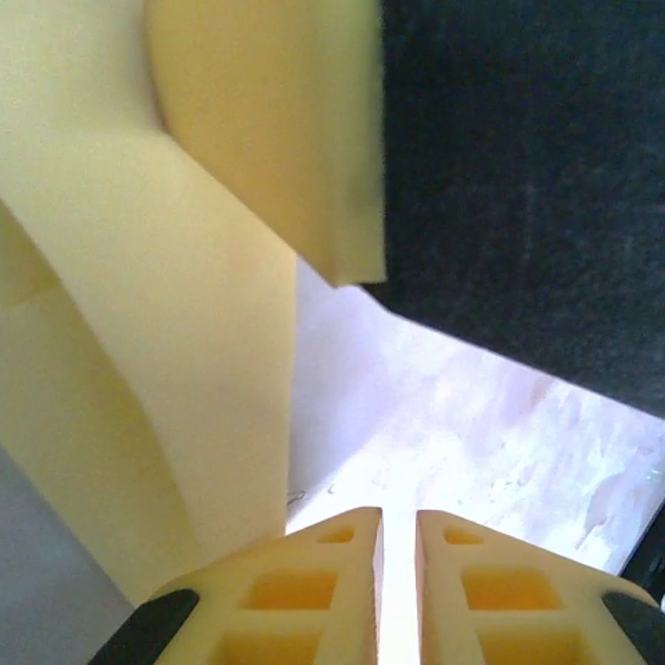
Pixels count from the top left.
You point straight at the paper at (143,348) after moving 34 mm left and 39 mm up.
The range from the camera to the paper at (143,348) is 72 mm.
